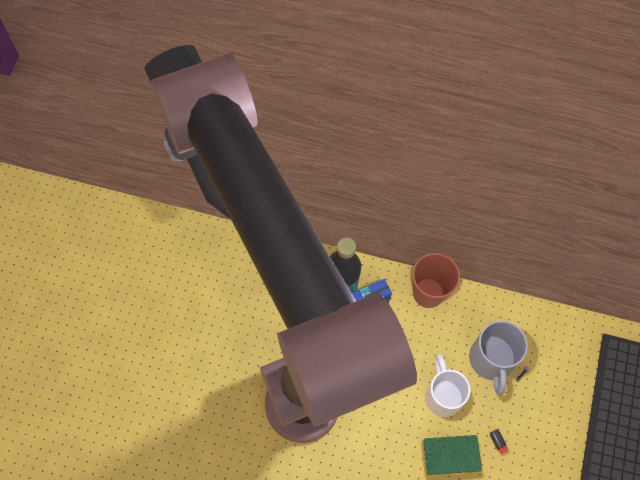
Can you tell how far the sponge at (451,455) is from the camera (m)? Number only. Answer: 1.53
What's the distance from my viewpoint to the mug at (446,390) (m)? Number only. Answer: 1.60
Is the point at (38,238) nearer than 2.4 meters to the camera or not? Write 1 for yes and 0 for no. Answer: 1
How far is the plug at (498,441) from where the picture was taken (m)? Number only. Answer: 1.56
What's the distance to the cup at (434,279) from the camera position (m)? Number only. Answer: 1.67
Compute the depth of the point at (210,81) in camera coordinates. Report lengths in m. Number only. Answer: 1.12
